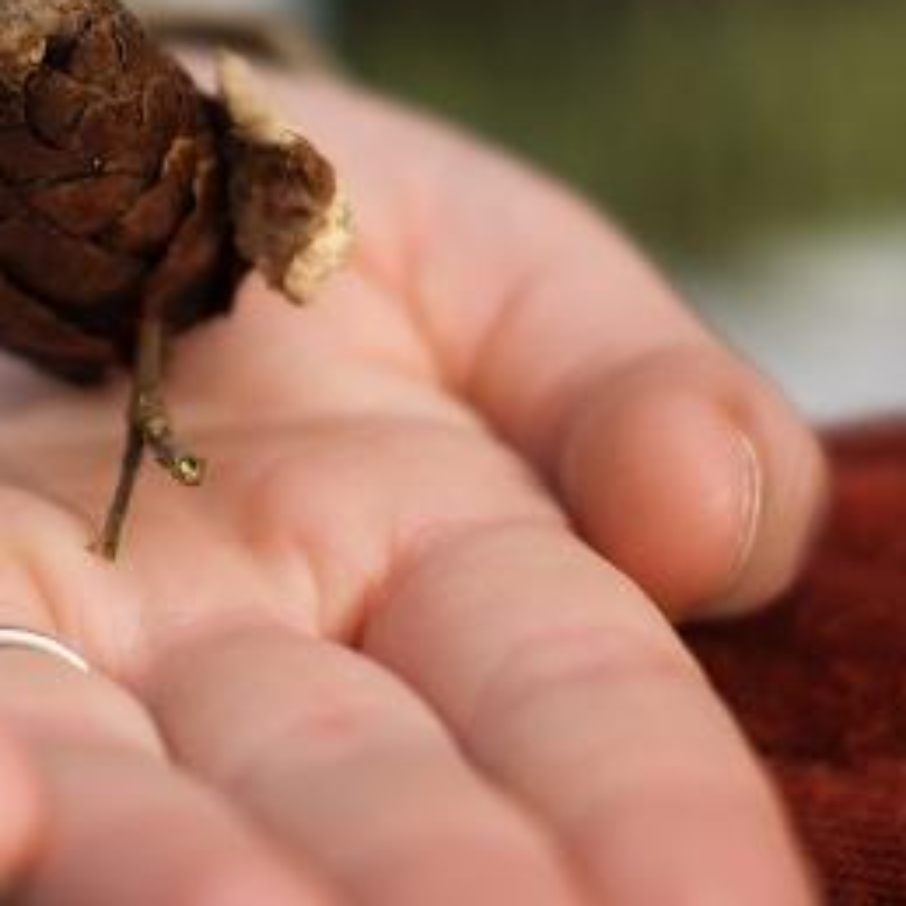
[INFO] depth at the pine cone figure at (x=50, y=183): 27.5 cm
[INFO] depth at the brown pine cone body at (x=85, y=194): 27.5 cm
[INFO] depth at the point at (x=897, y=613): 28.4 cm
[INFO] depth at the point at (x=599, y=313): 28.3 cm
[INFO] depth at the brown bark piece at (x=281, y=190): 27.3 cm
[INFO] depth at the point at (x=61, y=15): 26.5 cm
